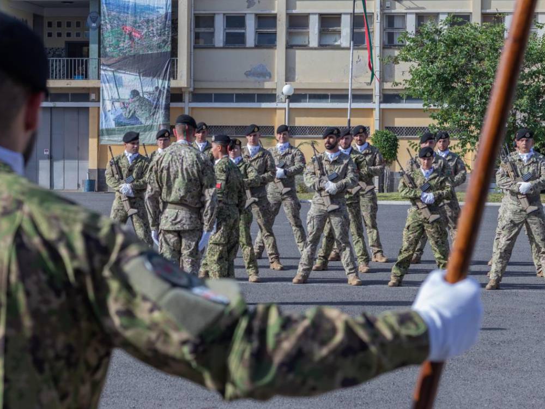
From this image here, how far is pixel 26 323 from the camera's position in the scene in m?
1.85

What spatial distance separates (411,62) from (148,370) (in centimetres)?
3508

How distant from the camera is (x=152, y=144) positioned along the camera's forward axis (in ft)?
138

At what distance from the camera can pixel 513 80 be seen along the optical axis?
2.18 meters

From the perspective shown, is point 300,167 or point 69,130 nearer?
point 300,167

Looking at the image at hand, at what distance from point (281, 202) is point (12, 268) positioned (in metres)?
13.3

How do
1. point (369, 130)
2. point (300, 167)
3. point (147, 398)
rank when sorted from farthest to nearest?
point (369, 130) → point (300, 167) → point (147, 398)

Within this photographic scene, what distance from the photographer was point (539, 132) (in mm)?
33863

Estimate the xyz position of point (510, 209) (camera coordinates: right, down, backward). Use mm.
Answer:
(3028, 66, -12151)

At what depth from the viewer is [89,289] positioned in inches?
72.9

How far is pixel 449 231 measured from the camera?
1416cm

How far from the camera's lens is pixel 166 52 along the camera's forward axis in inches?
1633

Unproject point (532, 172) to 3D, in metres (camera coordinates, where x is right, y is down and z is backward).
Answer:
(3.35, -0.41, -12.29)

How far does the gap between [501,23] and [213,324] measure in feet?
117

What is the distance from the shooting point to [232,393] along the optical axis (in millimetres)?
1888

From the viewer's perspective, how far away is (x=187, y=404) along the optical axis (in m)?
6.05

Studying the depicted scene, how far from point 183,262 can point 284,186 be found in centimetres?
559

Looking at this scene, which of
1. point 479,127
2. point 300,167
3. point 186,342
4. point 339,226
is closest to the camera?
point 186,342

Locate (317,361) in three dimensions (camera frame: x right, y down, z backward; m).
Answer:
(0.09, 0.31, -1.89)

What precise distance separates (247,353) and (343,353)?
0.20 meters

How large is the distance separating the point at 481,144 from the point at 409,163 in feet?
39.2

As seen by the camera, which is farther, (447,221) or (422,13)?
(422,13)

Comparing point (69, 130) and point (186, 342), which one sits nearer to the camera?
point (186, 342)
